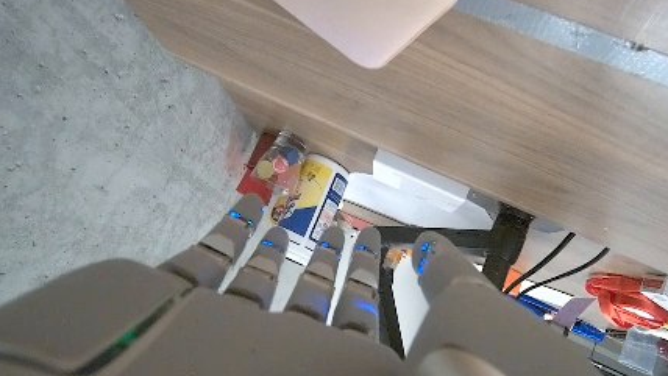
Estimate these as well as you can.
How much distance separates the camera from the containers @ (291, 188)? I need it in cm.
About 72.5 cm from the camera.

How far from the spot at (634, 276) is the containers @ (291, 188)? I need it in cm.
Around 64.7 cm, point to point.

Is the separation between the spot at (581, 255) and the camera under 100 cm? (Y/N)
Y

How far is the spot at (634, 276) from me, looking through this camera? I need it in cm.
Around 53.8 cm.

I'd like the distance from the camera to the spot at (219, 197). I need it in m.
Close to 0.796 m.

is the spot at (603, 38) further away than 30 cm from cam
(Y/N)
N

